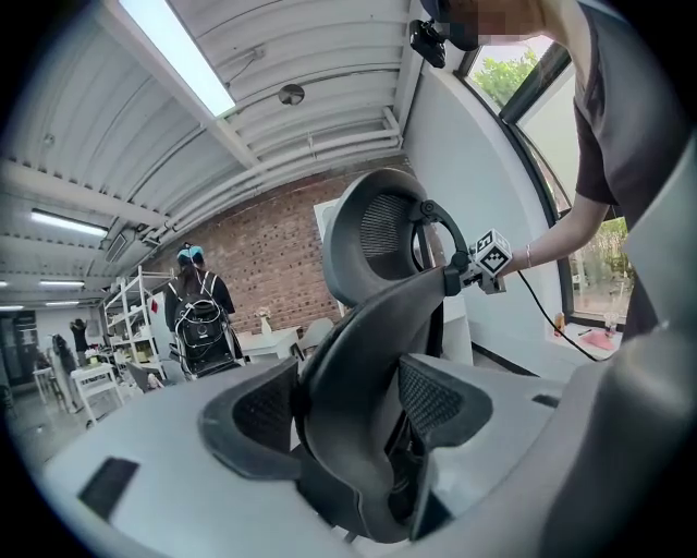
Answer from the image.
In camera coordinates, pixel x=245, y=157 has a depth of 1438mm.
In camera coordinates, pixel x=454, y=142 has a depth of 1012mm.
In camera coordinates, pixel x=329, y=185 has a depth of 1902mm.
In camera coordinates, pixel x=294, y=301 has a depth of 1886mm.
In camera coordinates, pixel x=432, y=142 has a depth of 1272mm.
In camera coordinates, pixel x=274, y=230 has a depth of 1918mm.
